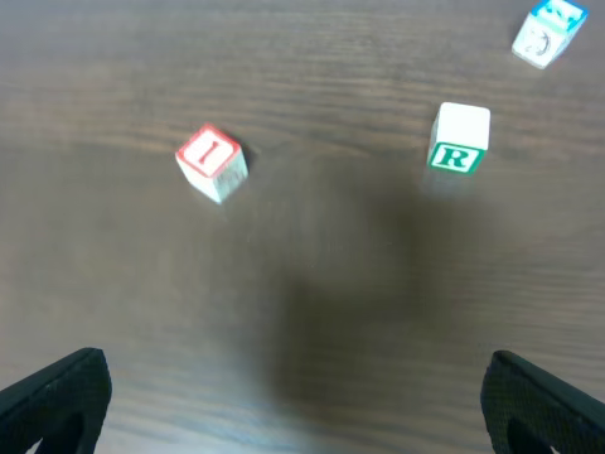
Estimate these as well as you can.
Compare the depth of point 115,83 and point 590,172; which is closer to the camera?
It's point 590,172.
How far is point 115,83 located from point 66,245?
13.5 cm or so.
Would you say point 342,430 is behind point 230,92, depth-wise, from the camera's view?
No.
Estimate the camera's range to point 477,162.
About 25.6 cm.
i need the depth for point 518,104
Somewhere near 29.1 cm.
